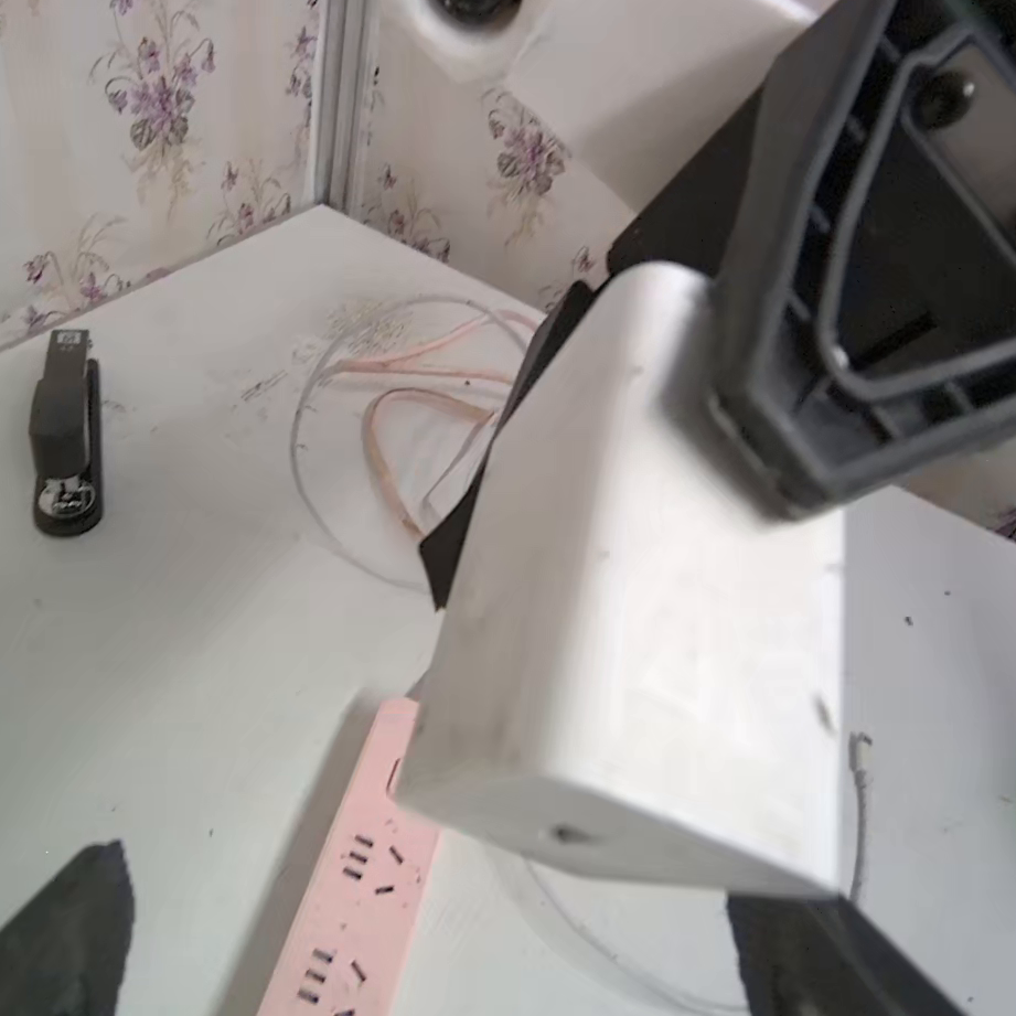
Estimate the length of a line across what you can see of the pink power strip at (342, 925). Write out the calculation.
Actual size ≈ 4.4 cm
Edge pixels: (299, 909), (407, 950)
Size in pixels = √((407 - 299)² + (950 - 909)²) = 116 px
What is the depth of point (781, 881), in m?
0.067
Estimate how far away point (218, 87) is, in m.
0.656
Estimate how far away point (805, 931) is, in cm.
7.8
